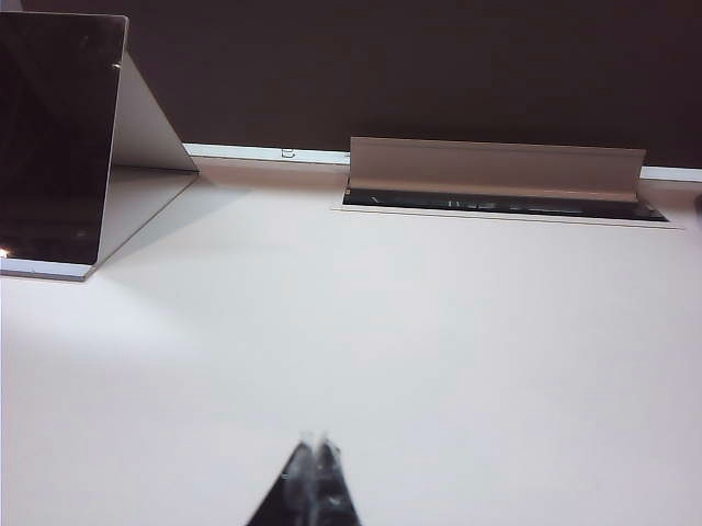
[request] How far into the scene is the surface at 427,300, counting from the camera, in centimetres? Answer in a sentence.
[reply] From where the picture was taken, the surface at 427,300 is about 40.1 centimetres away.
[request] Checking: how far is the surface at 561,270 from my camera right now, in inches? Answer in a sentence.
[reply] From the lens, the surface at 561,270 is about 17.7 inches away.
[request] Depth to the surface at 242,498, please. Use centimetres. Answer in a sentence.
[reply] Seen from the camera, the surface at 242,498 lies at a depth of 24.8 centimetres.
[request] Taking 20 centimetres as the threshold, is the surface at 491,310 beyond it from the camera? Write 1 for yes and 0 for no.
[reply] 1
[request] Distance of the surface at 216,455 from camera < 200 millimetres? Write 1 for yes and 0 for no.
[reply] 0
